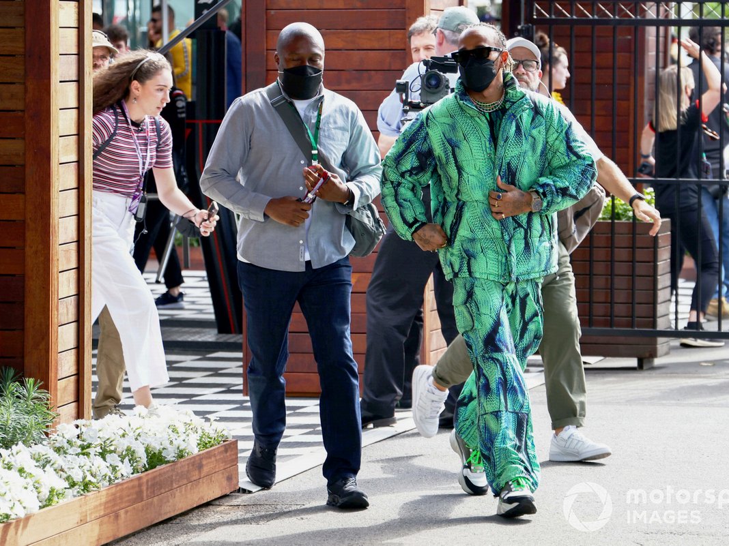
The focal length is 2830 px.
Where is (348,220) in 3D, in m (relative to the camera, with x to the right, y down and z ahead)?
(-0.06, -0.20, 10.85)

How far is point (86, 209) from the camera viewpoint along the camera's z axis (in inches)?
409

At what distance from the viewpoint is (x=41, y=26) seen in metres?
9.81

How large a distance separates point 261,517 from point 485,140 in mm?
1585

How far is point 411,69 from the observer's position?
13422 mm

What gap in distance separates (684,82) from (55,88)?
11675 millimetres

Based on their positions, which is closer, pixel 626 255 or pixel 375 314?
pixel 375 314

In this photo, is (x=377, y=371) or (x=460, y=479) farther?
(x=377, y=371)

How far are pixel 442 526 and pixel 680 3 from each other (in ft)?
24.0

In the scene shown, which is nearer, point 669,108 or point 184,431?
point 184,431

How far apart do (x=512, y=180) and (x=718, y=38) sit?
1376 centimetres

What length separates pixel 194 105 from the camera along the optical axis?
21154 mm

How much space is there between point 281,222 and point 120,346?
3.50m

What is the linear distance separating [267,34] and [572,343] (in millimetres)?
3871

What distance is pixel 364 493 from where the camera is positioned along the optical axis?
10.6 m

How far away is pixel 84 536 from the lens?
29.6 ft

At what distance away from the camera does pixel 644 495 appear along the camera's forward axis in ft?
35.0

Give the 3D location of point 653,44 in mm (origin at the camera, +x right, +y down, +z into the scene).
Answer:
(2790, -2207, 27345)

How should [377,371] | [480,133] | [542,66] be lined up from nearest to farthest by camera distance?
[480,133], [377,371], [542,66]

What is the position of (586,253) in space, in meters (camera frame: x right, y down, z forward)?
(1.41, -0.12, 17.94)

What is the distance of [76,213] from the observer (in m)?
10.3

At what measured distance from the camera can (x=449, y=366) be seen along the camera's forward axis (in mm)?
12036

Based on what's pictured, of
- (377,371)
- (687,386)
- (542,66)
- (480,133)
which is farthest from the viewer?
(542,66)
